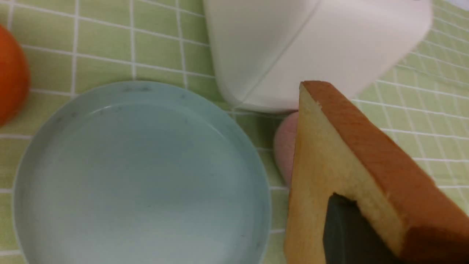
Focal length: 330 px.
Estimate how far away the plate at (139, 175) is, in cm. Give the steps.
Actual span ≈ 20.1 cm
Edges: (17, 172), (265, 172)
Apparent span = 265 - 17 = 248 px
Depth = focal length × actual span / apparent span = 330 × 20.1 / 248 = 26.7 cm
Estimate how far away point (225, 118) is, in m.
0.32
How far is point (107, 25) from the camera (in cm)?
33.4
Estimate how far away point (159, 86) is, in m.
0.31
